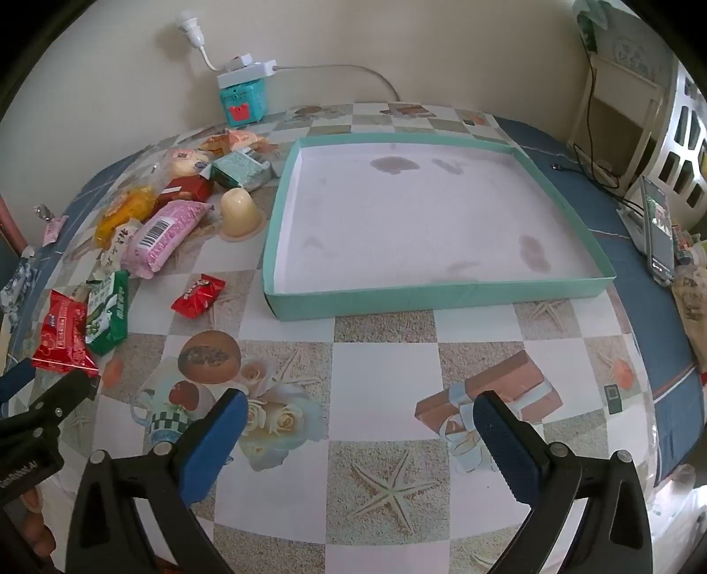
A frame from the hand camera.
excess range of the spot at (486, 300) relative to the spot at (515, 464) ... 11.2 centimeters
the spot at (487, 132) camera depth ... 36.5 centimeters
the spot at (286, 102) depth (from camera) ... 43.3 centimeters
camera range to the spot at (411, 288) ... 15.5 centimeters
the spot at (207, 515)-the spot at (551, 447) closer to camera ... The spot at (551, 447)
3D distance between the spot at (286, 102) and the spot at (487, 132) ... 40.4 centimeters
